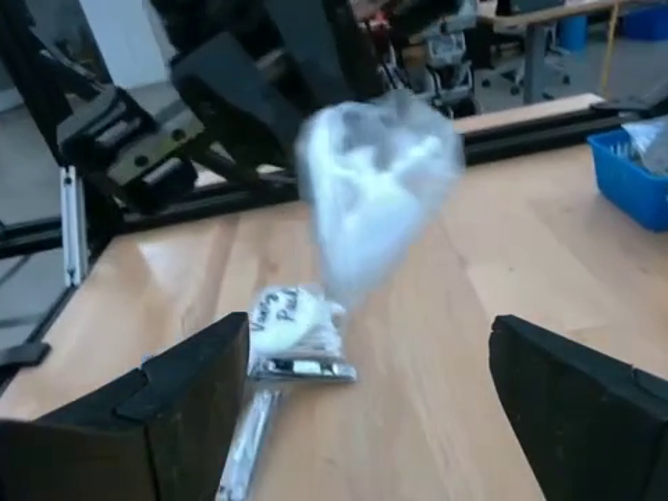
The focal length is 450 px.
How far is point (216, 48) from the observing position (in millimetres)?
158

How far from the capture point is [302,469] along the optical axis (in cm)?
26.9

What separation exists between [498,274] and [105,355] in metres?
0.354

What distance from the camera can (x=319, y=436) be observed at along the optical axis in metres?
0.286

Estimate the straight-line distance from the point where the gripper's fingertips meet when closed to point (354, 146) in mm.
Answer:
57

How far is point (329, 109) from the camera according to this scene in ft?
0.464

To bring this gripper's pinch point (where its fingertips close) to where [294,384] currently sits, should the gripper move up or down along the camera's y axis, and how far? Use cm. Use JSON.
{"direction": "down", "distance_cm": 7.9}

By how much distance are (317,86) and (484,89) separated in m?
3.541

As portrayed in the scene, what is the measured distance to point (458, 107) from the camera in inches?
81.96

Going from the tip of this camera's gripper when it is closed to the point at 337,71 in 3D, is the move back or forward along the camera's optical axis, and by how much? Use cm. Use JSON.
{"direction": "forward", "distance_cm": 3.9}

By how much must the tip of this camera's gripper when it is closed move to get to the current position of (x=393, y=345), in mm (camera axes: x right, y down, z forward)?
(37, 53, 231)

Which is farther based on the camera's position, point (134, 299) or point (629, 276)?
point (134, 299)

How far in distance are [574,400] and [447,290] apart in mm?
314

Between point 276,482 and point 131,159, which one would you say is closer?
point 131,159

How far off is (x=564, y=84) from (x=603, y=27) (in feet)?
3.663

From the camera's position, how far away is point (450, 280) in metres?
0.393

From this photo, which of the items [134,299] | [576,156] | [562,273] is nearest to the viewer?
[562,273]

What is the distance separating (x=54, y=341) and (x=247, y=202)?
0.270 m

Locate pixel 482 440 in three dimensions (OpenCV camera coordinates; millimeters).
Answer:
(87, 112, 264)

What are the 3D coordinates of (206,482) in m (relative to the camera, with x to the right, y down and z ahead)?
(-0.023, 0.041, 0.078)

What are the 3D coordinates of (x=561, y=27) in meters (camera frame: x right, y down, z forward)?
(1.758, -1.729, 3.499)

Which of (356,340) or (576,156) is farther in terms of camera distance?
(576,156)

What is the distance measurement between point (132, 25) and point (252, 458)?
456.5cm

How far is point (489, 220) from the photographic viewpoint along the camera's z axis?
46.1 centimetres

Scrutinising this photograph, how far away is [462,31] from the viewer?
191.6 centimetres

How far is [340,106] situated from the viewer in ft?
0.468

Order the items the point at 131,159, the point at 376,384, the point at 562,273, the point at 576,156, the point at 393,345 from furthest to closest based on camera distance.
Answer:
the point at 576,156 > the point at 562,273 > the point at 393,345 > the point at 376,384 > the point at 131,159
